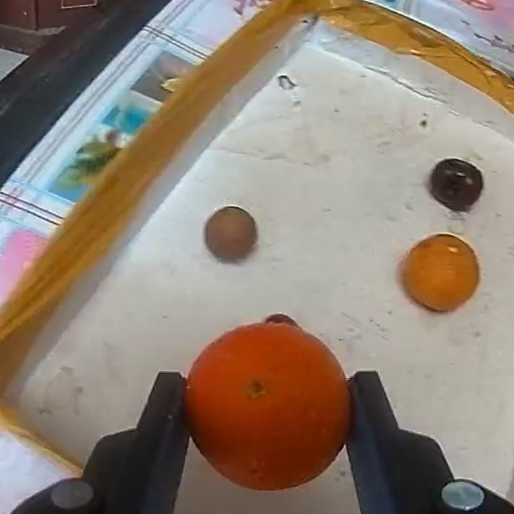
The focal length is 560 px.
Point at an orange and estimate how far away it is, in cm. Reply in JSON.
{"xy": [264, 390], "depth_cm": 10.2}
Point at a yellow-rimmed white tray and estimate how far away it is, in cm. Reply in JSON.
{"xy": [320, 118], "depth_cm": 29.7}
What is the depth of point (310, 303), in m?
0.23
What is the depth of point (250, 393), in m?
0.10
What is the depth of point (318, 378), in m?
0.10
